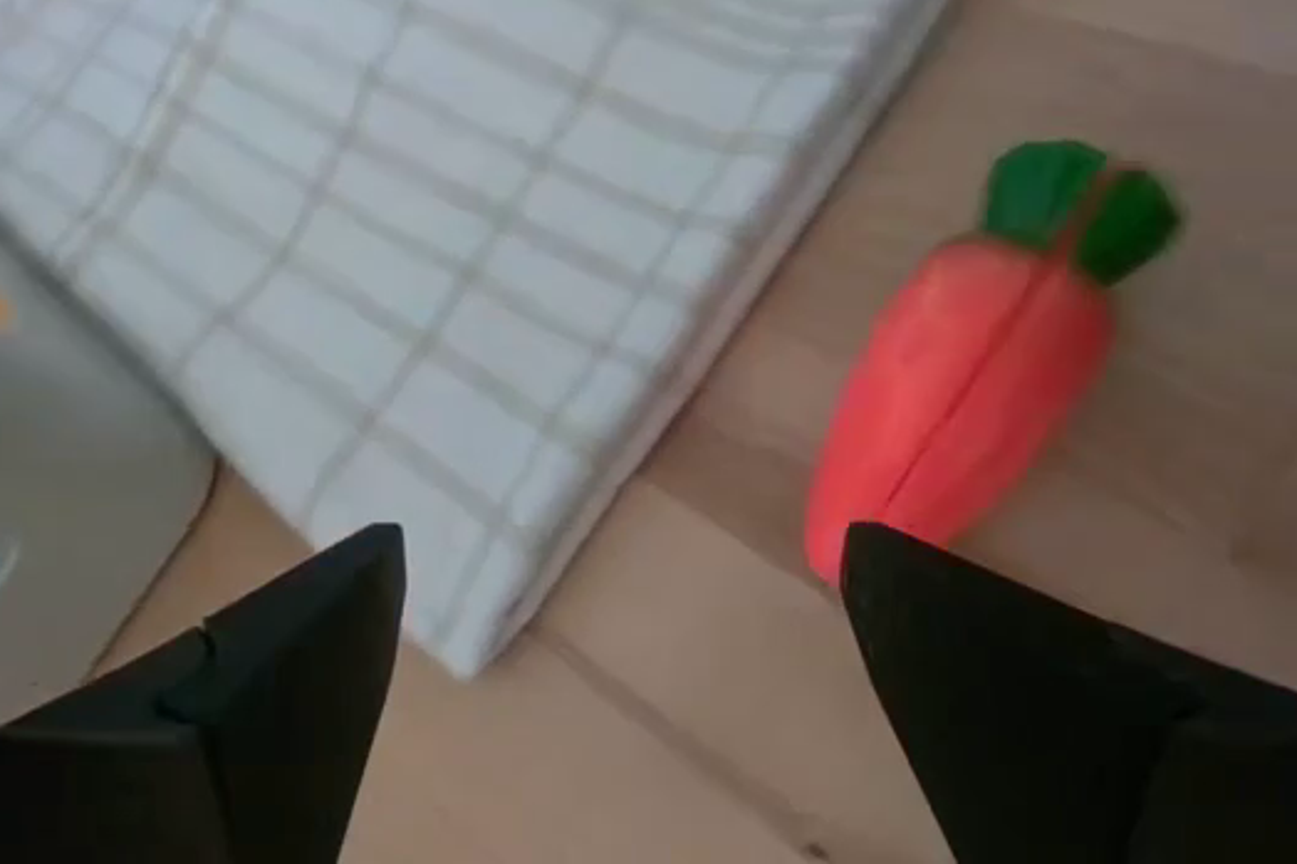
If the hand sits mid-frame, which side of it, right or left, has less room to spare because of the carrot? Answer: right
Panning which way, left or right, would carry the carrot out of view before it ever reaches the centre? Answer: left
